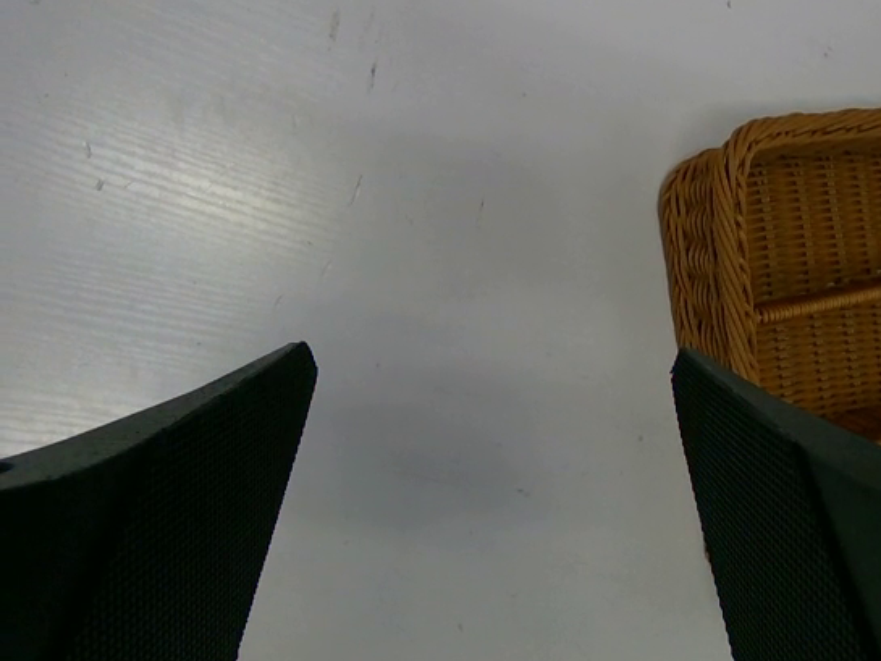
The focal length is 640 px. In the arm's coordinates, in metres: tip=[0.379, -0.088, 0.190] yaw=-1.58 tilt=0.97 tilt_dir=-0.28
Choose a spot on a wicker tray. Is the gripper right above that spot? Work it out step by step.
Wicker tray: pixel (849, 249)
Where the gripper would land: (379, 328)
Error right in the image ≈ 0.302 m
Error up in the image ≈ 0.050 m
Image right, in the arm's axes = (cos(yaw), sin(yaw)) = (cos(-1.58), sin(-1.58)) = (-0.009, -1.000)
Image up, in the arm's axes = (-sin(yaw), cos(yaw)) = (1.000, -0.009)
Move = error right × image right + error up × image up = 0.302 × (-0.009, -1.000) + 0.050 × (1.000, -0.009) = (0.047, -0.302) m
Target = tip + move = (0.379, -0.088) + (0.047, -0.302) = (0.426, -0.390) m
Distance to move = √(0.047² + (-0.302)²) = 0.306 m
Lined up (within 0.02 m)? 0.306 ≥ 0.02, so no
